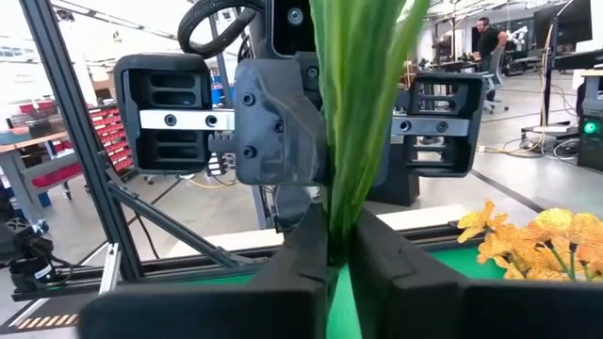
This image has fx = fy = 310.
depth of the surface at <139, 199>
[mm]
622 mm
dist the surface at <368, 263> to the surface at <354, 210>? [mm]
22 mm
i need the depth for the surface at <179, 246>
[mm]
821 mm
From this vantage point, how far off is the surface at <368, 263>? [mm]
73 mm
Determine whether the surface at <112, 250> is positioned farther from the camera than the surface at <354, 210>. Return a boolean.
True
How far back from the lens is the surface at <240, 269>? [mm]
656 mm
